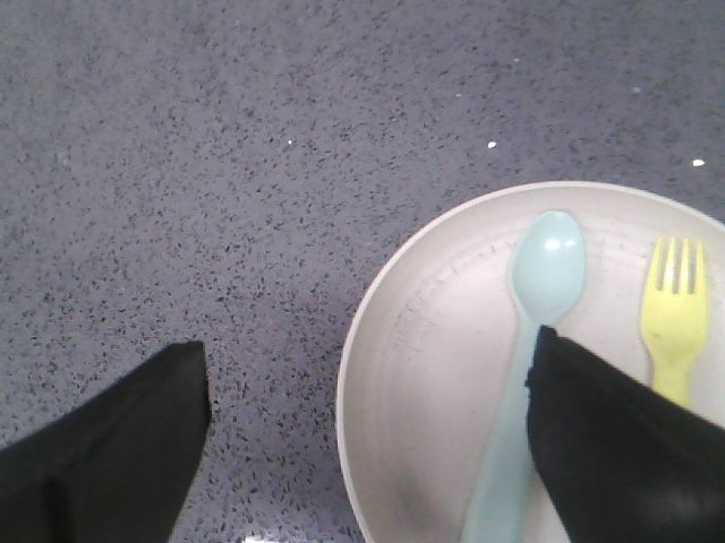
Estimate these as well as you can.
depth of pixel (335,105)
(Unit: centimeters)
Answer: About 32.7 cm.
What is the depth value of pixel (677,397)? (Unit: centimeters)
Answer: About 23.1 cm.
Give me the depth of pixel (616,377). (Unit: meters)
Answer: About 0.090 m.
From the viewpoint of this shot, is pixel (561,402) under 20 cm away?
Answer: Yep.
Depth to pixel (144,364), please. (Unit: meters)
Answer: About 0.097 m.
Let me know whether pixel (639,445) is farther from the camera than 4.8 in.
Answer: Nope.
